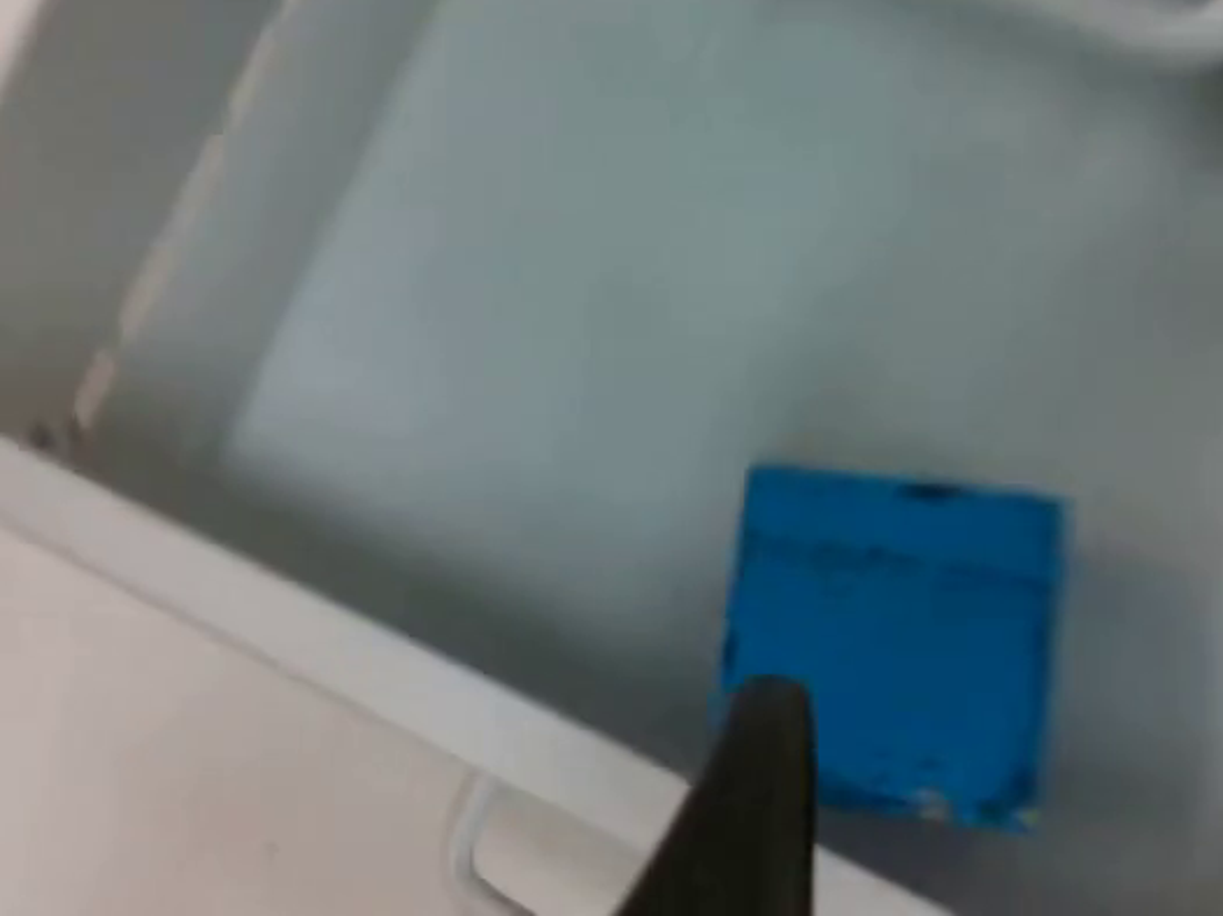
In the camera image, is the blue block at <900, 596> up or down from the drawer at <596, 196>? down
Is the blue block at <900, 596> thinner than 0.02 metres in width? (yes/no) no
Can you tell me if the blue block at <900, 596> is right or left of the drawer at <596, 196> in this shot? right
